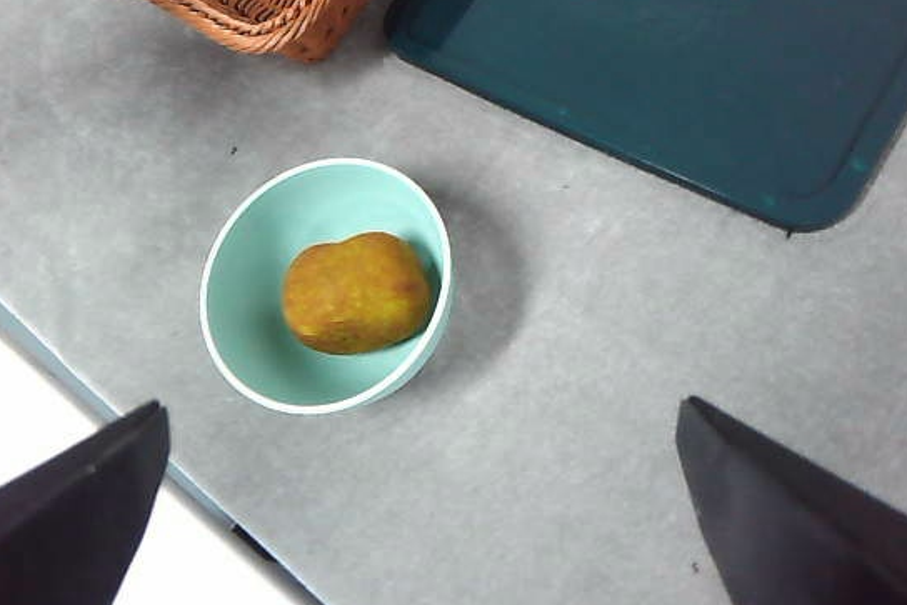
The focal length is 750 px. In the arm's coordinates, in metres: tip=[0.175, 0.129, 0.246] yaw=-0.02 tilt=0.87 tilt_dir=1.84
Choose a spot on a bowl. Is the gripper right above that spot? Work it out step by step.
Bowl: pixel (257, 304)
Where the gripper would land: (590, 541)
Gap right in the image: about -0.149 m
Gap up in the image: about 0.108 m
Image right, in the arm's axes = (cos(yaw), sin(yaw)) = (cos(-0.02), sin(-0.02)) = (1.000, -0.020)
Image up, in the arm's axes = (-sin(yaw), cos(yaw)) = (0.020, 1.000)
Move = gap right * image right + gap up * image up = -0.149 * (1.000, -0.020) + 0.108 * (0.020, 1.000) = (-0.147, 0.111) m
New position = tip + move = (0.175, 0.129) + (-0.147, 0.111) = (0.028, 0.240) m
Distance to move = sqrt((-0.147)^2 + 0.111^2) = 0.184 m
Lined up (within 0.02 m)? 0.184 >= 0.02, so no
